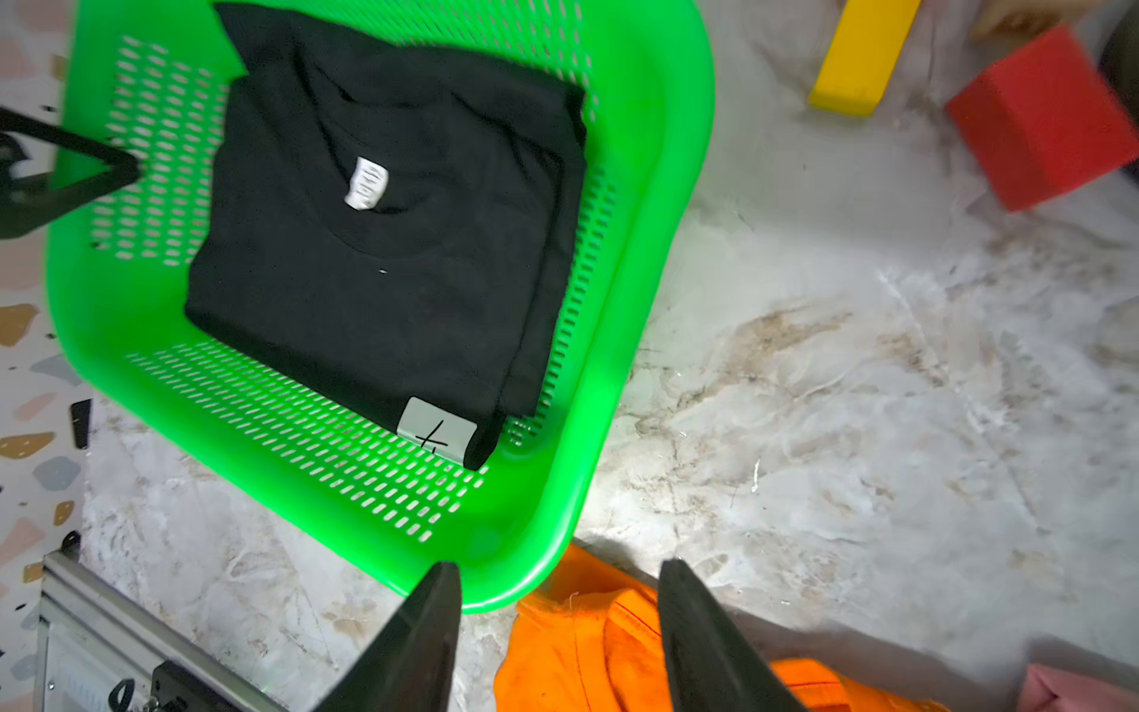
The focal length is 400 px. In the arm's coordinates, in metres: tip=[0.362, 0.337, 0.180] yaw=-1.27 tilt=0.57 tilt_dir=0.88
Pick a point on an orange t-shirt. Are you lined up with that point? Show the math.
Orange t-shirt: at (583, 661)
Where the gripper would land: (650, 445)
Offset right in the image ≈ -0.037 m
Offset up in the image ≈ -0.119 m
Image right, in the arm's axes = (cos(yaw), sin(yaw)) = (cos(-1.27), sin(-1.27)) = (0.296, -0.955)
Image up, in the arm's axes = (-sin(yaw), cos(yaw)) = (0.955, 0.296)
Move = offset right * image right + offset up * image up = -0.037 * (0.296, -0.955) + (-0.119) * (0.955, 0.296) = (-0.125, 0.000) m
New position = tip + move = (0.362, 0.337) + (-0.125, 0.000) = (0.237, 0.337) m
Length of the move = sqrt((-0.125)^2 + 0.000^2) = 0.125 m
Lined up (within 0.02 m)? 0.125 >= 0.02, so no
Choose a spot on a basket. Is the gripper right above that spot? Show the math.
Basket: at (393, 508)
Where the gripper would land: (650, 445)
Offset right in the image ≈ -0.118 m
Offset up in the image ≈ -0.022 m
Image right, in the arm's axes = (cos(yaw), sin(yaw)) = (cos(-1.27), sin(-1.27)) = (0.296, -0.955)
Image up, in the arm's axes = (-sin(yaw), cos(yaw)) = (0.955, 0.296)
Move = offset right * image right + offset up * image up = -0.118 * (0.296, -0.955) + (-0.022) * (0.955, 0.296) = (-0.056, 0.106) m
New position = tip + move = (0.362, 0.337) + (-0.056, 0.106) = (0.306, 0.443) m
Length of the move = sqrt((-0.056)^2 + 0.106^2) = 0.120 m
Lined up (within 0.02 m)? 0.120 >= 0.02, so no
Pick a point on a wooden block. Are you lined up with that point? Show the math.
Wooden block: at (884, 31)
Where the gripper would land: (650, 445)
Offset right in the image ≈ 0.111 m
Offset up in the image ≈ 0.193 m
Image right, in the arm's axes = (cos(yaw), sin(yaw)) = (cos(-1.27), sin(-1.27)) = (0.296, -0.955)
Image up, in the arm's axes = (-sin(yaw), cos(yaw)) = (0.955, 0.296)
Move = offset right * image right + offset up * image up = 0.111 * (0.296, -0.955) + 0.193 * (0.955, 0.296) = (0.217, -0.049) m
New position = tip + move = (0.362, 0.337) + (0.217, -0.049) = (0.579, 0.288) m
Length of the move = sqrt(0.217^2 + (-0.049)^2) = 0.222 m
Lined up (within 0.02 m)? 0.222 >= 0.02, so no
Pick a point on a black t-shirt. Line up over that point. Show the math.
Black t-shirt: at (393, 302)
Where the gripper would land: (650, 445)
Offset right in the image ≈ -0.153 m
Offset up in the image ≈ 0.081 m
Image right, in the arm's axes = (cos(yaw), sin(yaw)) = (cos(-1.27), sin(-1.27)) = (0.296, -0.955)
Image up, in the arm's axes = (-sin(yaw), cos(yaw)) = (0.955, 0.296)
Move = offset right * image right + offset up * image up = -0.153 * (0.296, -0.955) + 0.081 * (0.955, 0.296) = (0.032, 0.170) m
New position = tip + move = (0.362, 0.337) + (0.032, 0.170) = (0.394, 0.507) m
Length of the move = sqrt(0.032^2 + 0.170^2) = 0.173 m
Lined up to begin with (within 0.02 m)? 0.173 >= 0.02, so no
